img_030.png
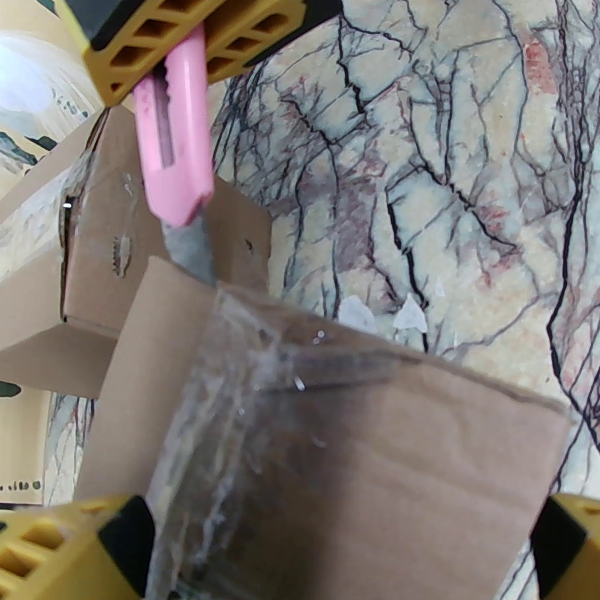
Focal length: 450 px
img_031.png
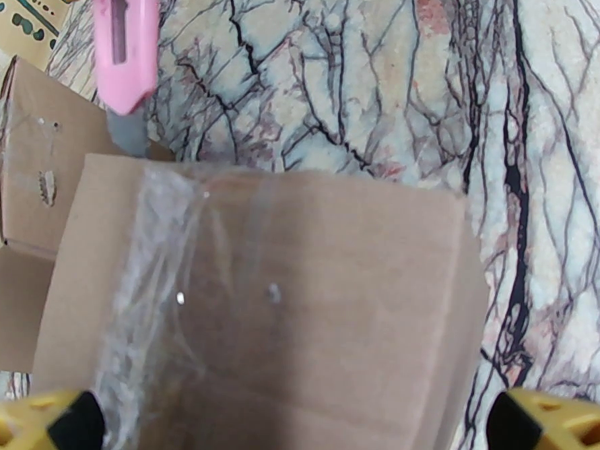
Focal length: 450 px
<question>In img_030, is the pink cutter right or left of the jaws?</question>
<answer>left</answer>
